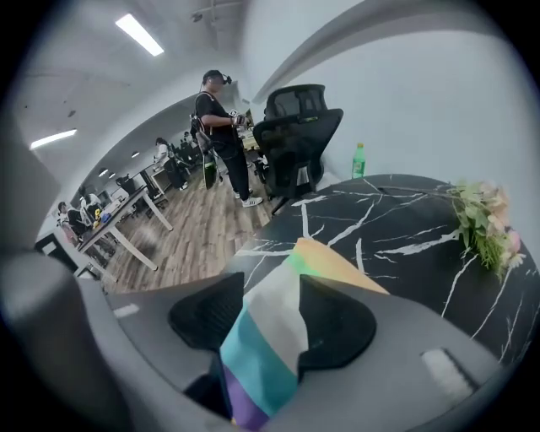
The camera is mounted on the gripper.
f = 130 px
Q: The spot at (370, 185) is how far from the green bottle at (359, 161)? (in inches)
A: 14.2
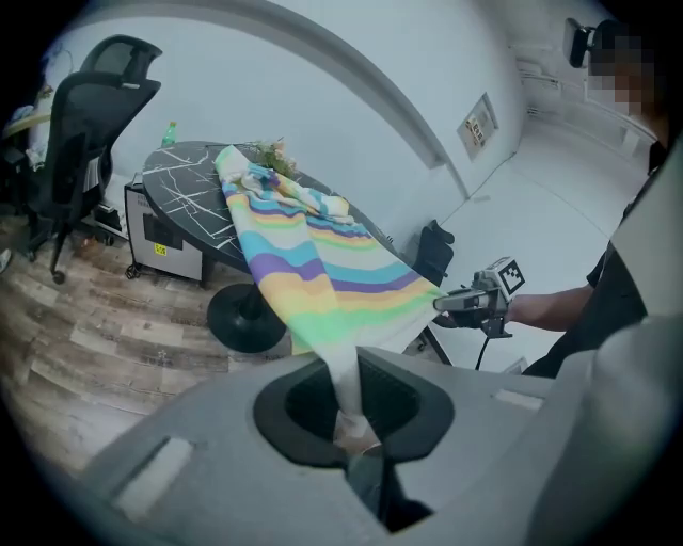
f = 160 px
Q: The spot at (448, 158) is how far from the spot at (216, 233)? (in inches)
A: 65.8
